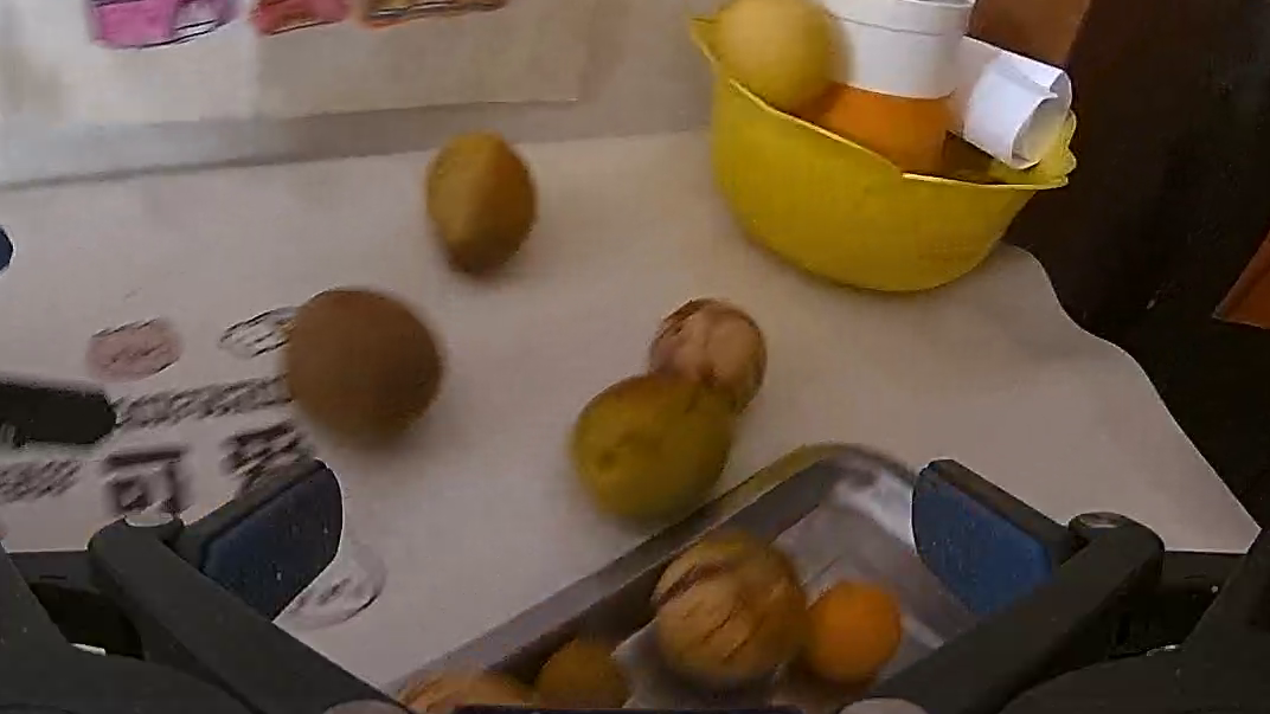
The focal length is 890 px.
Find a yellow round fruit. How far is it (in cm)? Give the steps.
Position in the image: (777, 39)
Opposite edges: (728, 6), (831, 83)
Size in the image = √((831 - 728)² + (83 - 6)²) = 129 px
True size ≈ 5.9 cm
Depth = focal length · true size / size in the image = 890 · 5.9 / 129 = 40.7 cm
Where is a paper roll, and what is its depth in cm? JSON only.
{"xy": [1007, 103], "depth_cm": 41.9}
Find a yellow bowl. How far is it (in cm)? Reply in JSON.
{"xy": [829, 205], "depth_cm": 40.1}
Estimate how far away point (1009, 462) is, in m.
0.366
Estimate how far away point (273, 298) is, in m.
0.364
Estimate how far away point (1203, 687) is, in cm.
5.2
